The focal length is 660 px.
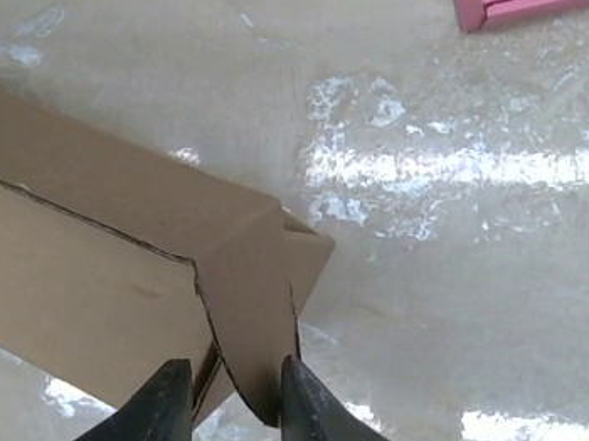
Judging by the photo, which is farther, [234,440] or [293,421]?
[234,440]

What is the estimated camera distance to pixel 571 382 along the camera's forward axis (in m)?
0.326

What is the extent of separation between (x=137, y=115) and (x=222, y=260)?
0.791 ft

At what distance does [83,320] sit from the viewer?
0.174 meters

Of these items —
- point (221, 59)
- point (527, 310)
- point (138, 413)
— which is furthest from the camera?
point (221, 59)

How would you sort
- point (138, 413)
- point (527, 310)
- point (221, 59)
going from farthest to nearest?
1. point (221, 59)
2. point (527, 310)
3. point (138, 413)

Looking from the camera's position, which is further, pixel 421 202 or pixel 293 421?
pixel 421 202

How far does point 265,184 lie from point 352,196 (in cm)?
4.6

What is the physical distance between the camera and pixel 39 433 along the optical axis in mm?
364

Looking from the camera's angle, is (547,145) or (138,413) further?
(547,145)

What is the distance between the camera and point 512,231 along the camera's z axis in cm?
33.3

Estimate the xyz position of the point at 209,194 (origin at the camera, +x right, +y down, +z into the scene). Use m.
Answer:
(-0.021, -0.006, 0.163)

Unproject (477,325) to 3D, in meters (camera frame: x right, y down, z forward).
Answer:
(0.090, 0.053, 0.333)

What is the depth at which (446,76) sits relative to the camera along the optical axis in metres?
0.340

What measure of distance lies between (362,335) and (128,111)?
0.174 meters

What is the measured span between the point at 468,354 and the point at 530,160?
0.099 metres

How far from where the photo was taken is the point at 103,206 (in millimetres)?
149

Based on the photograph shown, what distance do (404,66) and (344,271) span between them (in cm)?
10.6

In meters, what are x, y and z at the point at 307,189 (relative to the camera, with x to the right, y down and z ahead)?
(0.006, -0.015, 0.347)

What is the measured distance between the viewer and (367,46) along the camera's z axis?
13.63 inches

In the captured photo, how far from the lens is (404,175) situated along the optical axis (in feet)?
1.118

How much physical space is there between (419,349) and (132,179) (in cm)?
21.5

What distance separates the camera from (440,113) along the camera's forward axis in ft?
1.114
